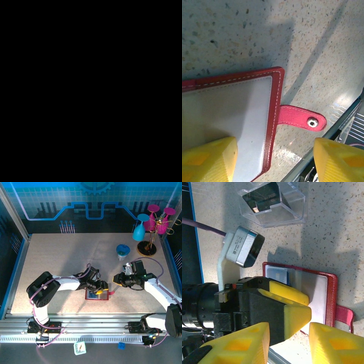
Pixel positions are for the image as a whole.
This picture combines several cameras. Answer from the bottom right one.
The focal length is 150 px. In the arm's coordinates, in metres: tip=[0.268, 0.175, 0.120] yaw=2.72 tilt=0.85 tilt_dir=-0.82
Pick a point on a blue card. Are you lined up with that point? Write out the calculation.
Blue card: at (277, 275)
Where the gripper would land if it went straight down: (359, 293)
Gap right in the picture ≈ -0.129 m
Gap up in the picture ≈ 0.008 m
Picture right, in the arm's axes = (cos(yaw), sin(yaw)) = (cos(2.72), sin(2.72)) = (-0.912, 0.409)
Picture up, in the arm's axes = (-sin(yaw), cos(yaw)) = (-0.409, -0.912)
Move = gap right × picture right + gap up × picture up = -0.129 × (-0.912, 0.409) + 0.008 × (-0.409, -0.912) = (0.114, -0.060) m
Goal = tip + move = (0.268, 0.175) + (0.114, -0.060) = (0.382, 0.115) m
Length of the move = √(0.114² + (-0.060)²) = 0.129 m
Lined up (within 0.02 m)? 0.129 ≥ 0.02, so no
